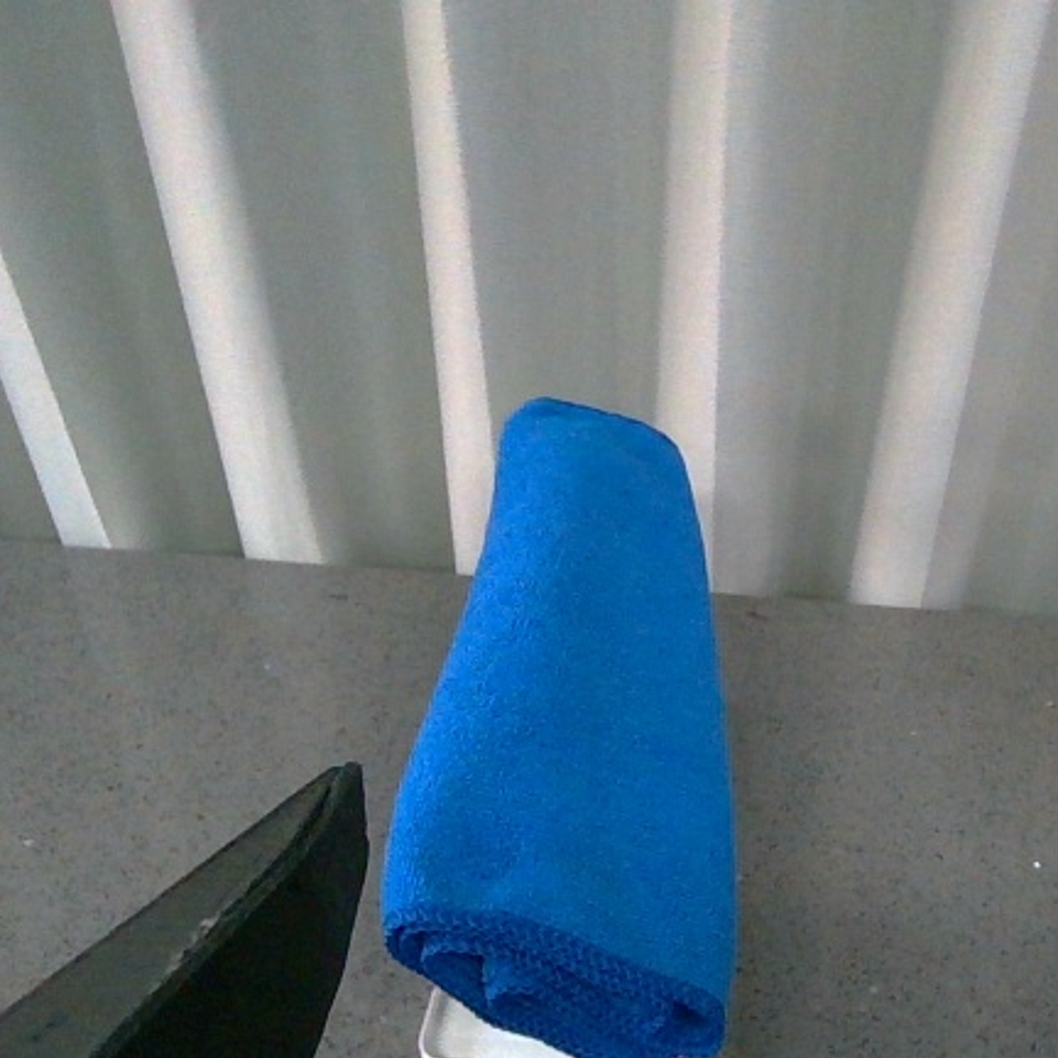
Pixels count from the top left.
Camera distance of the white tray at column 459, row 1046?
0.373 m
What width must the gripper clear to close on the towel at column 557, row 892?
0.103 m
